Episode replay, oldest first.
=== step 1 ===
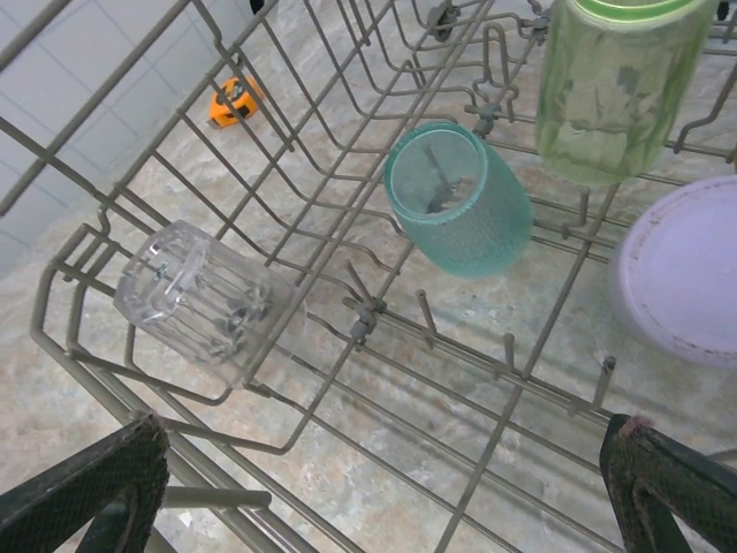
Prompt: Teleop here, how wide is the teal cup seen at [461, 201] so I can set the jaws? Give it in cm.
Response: 6.3 cm.

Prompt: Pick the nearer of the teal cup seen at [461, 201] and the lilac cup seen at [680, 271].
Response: The lilac cup.

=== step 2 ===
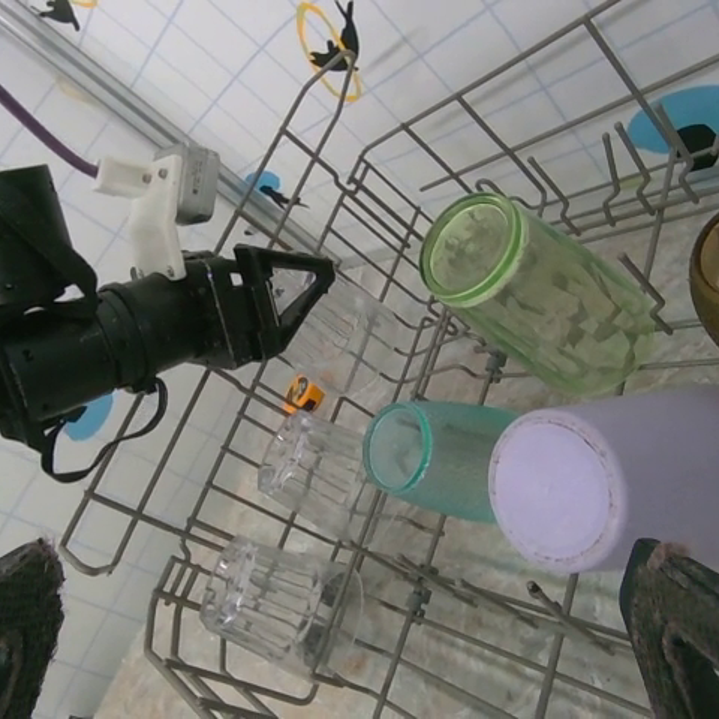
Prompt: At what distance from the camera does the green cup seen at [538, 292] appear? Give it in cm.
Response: 29.5 cm.

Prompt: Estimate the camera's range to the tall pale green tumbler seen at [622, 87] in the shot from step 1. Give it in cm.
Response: 20.8 cm.

